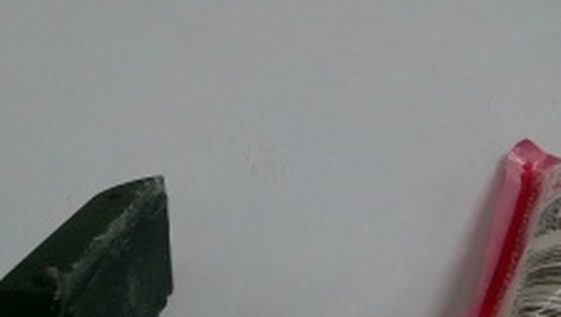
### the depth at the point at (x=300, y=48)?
approximately 305 millimeters

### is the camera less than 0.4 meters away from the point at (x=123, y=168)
yes

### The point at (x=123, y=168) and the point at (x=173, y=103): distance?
approximately 47 millimeters

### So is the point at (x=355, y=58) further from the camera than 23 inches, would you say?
no

